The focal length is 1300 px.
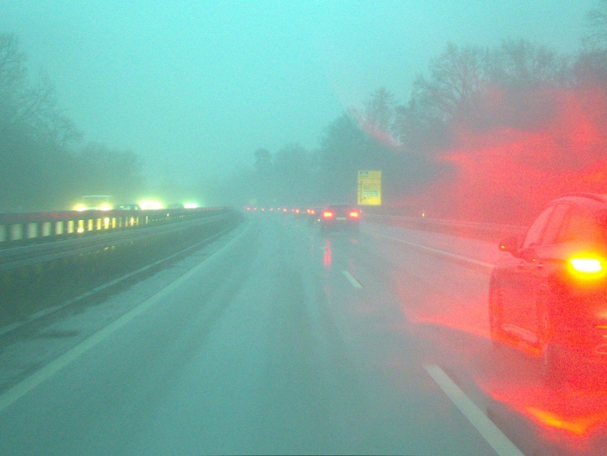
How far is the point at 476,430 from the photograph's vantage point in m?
9.04

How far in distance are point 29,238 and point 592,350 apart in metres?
14.1

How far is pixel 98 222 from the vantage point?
2831 cm

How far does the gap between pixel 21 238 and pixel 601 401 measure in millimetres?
13140

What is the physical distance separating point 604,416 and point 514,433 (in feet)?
2.66

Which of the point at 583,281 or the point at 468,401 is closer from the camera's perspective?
the point at 583,281

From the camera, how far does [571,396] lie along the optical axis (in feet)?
29.6

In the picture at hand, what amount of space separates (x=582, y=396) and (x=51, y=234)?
15394 millimetres

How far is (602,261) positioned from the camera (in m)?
9.01

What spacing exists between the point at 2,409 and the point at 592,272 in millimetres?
4391

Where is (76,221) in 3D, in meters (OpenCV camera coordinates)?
(-4.52, -0.12, 25.83)

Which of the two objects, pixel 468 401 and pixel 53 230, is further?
pixel 53 230

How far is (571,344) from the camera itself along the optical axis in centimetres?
894

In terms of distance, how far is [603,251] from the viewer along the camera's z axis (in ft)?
30.2

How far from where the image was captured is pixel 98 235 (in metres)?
28.5

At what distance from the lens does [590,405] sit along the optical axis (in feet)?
30.1

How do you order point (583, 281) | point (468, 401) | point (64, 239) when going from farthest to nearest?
point (64, 239) → point (468, 401) → point (583, 281)

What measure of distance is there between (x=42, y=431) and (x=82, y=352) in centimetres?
438

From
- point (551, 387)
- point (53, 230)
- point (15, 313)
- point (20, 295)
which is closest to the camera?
point (551, 387)

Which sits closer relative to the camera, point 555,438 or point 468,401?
point 555,438

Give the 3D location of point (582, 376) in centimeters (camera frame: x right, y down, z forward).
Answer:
(193, 102, 903)

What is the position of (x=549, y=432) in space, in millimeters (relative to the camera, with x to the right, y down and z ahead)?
(1698, 1399, 8979)

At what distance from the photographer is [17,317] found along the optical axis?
15711 millimetres
